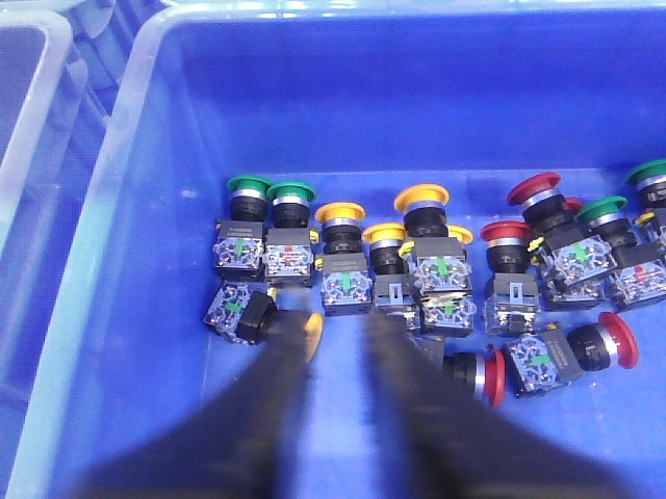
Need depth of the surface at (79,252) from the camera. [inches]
The depth is 9.0 inches.
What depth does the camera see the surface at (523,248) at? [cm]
Its depth is about 35.7 centimetres.
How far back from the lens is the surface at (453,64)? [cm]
Approximately 31.8 centimetres.
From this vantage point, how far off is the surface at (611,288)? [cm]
Maybe 35.5 centimetres.
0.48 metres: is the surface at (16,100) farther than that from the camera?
no
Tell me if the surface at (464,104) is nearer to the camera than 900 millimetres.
yes
